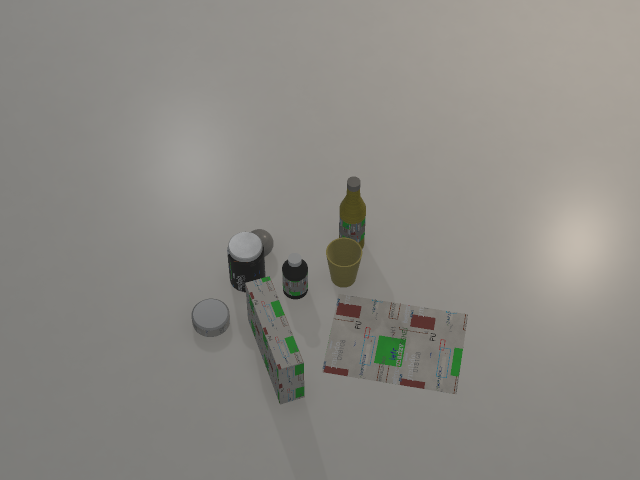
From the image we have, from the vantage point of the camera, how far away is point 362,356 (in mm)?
2891

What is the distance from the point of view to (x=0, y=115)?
330.9 cm

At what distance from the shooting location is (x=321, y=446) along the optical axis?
276.1 cm

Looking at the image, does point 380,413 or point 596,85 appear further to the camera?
point 596,85

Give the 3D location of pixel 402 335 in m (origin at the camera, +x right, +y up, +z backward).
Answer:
(0.184, -0.213, -2.924)

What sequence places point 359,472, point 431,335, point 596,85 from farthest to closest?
point 596,85 > point 431,335 > point 359,472

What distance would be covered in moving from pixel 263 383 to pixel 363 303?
1.000ft

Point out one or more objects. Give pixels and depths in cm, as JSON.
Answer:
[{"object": "bottle", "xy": [353, 213], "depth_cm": 293.9}]

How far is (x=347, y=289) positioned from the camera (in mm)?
2997

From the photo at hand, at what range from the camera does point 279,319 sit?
9.099 feet

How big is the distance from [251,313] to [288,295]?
14.1cm

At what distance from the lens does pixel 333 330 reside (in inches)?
115.41

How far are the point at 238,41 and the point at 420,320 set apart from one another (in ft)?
3.220

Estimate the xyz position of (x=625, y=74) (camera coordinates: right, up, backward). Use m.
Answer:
(0.793, 0.430, -3.398)

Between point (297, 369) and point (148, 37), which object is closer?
point (297, 369)

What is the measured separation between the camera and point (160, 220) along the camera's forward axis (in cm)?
311.4

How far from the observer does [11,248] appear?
306.4cm

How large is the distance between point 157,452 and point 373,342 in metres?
0.535
